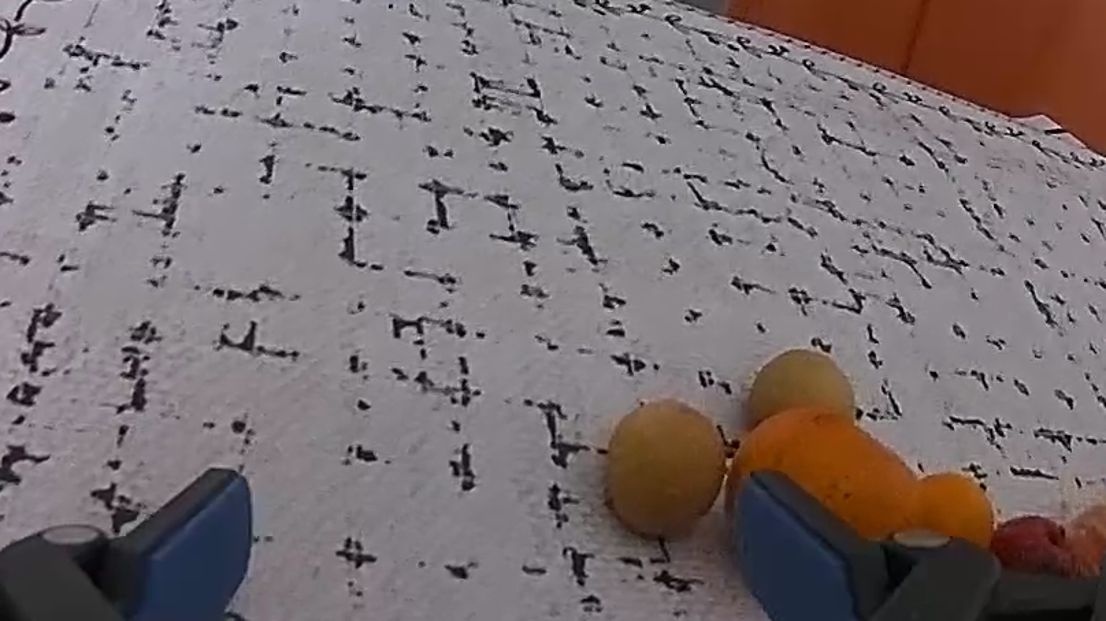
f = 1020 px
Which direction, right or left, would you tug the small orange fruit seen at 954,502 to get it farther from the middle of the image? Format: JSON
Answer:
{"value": "right"}
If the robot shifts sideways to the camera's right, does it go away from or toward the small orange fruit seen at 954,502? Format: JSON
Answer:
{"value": "toward"}
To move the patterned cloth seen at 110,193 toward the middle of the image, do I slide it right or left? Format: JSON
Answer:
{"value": "right"}
